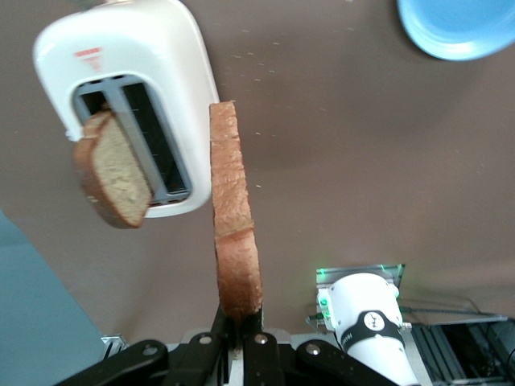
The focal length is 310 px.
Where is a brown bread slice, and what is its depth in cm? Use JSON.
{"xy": [240, 293], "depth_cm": 12.9}
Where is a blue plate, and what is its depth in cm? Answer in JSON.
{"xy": [455, 30], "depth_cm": 40.1}
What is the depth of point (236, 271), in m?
0.126
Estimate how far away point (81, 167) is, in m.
0.262
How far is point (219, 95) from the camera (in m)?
0.454
